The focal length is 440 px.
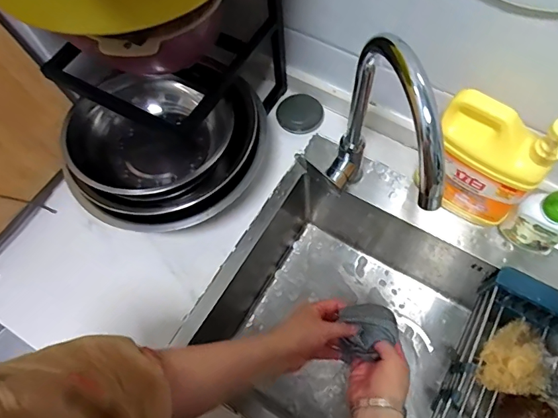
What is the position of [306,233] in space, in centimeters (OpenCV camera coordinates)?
(5.8, 5.0, 90.7)

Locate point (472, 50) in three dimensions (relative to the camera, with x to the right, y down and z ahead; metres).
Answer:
(0.299, -0.244, 0.665)

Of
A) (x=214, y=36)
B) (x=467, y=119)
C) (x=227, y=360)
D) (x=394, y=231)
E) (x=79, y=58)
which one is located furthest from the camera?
(x=394, y=231)

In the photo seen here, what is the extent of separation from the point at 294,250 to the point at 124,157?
36.9 centimetres

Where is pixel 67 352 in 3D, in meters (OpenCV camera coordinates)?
(-0.196, 0.133, 0.412)

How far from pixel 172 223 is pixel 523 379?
0.55 meters

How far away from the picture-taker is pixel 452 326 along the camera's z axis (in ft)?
2.72

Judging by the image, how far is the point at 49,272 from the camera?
2.486 feet

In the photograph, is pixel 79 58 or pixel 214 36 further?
pixel 79 58

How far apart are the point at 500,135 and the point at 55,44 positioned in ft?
2.07

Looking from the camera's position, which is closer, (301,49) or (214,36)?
(214,36)

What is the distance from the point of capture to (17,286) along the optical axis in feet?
2.45

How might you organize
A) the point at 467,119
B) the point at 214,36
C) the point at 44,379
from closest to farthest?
the point at 44,379 < the point at 467,119 < the point at 214,36

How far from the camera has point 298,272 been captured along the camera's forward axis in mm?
871

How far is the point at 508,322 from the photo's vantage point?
2.300ft

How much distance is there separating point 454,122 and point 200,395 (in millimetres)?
445

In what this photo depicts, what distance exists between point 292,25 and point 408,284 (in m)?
0.53

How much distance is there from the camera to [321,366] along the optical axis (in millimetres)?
777

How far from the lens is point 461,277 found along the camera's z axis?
0.81 m

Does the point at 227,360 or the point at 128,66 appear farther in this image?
the point at 128,66

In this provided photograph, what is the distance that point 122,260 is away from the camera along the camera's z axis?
30.99 inches

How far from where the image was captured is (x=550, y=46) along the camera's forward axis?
620 millimetres

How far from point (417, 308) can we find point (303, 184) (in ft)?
1.12
